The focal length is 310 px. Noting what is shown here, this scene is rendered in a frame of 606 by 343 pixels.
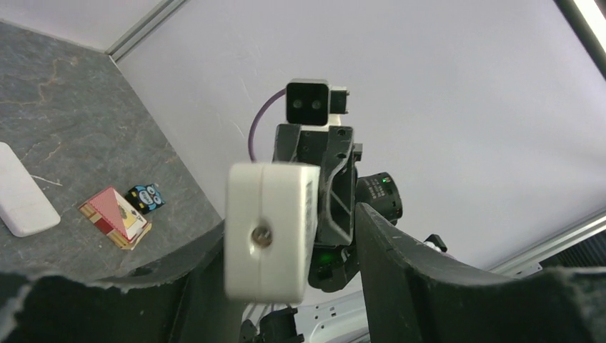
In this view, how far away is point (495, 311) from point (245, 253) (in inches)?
2.15

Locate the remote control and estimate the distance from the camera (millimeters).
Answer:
(271, 239), 79 millimeters

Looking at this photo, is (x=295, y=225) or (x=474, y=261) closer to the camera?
(x=295, y=225)

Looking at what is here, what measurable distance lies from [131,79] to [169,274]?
3.048 feet

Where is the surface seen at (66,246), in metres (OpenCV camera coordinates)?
(-0.333, 0.102, 0.421)

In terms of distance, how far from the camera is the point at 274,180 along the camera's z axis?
0.256 ft

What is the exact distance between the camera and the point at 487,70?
718 millimetres

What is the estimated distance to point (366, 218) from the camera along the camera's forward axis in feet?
0.41

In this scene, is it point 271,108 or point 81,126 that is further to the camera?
point 271,108

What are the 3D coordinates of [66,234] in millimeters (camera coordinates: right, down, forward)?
(-340, 87, 430)

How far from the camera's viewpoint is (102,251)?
46.2cm

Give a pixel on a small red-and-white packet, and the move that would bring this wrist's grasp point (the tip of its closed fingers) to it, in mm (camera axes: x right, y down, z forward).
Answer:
[114, 216], offset (-309, 53, 344)

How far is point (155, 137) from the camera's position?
75.8cm

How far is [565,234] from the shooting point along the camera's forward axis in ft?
2.40

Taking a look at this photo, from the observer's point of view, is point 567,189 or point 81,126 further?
point 567,189

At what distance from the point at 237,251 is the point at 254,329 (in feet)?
2.07

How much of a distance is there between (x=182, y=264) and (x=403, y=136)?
29.24 inches

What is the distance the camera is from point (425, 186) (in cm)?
77.3

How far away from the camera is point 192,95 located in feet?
2.69
